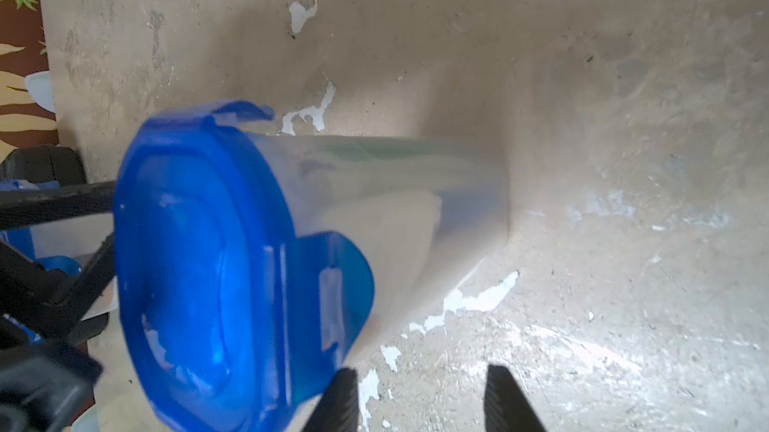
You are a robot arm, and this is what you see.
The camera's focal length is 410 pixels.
Horizontally, the blue lid at x=245, y=304 is offset from the gripper to the left.
To line the gripper up with the blue lid at x=245, y=304 in its own frame, it must move 0.8 inches up.
